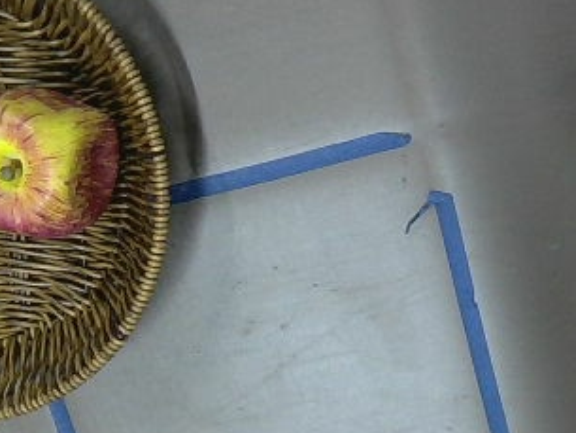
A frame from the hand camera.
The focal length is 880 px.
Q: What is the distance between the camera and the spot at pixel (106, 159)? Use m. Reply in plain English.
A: Along the camera's viewing axis, the spot at pixel (106, 159) is 0.452 meters out.
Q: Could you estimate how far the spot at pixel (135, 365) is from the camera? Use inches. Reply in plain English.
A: The distance between the lens and the spot at pixel (135, 365) is 20.0 inches.
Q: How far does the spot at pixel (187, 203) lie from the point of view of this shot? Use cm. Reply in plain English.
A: The distance from the camera to the spot at pixel (187, 203) is 48.5 centimeters.
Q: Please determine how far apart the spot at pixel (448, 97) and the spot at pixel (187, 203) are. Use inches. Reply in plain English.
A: A string stretched from the spot at pixel (448, 97) to the spot at pixel (187, 203) would measure 5.9 inches.
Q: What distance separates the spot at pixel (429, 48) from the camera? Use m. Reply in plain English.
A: The estimated depth of the spot at pixel (429, 48) from the camera is 0.443 meters.
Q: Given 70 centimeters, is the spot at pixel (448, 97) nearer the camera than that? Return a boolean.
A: True
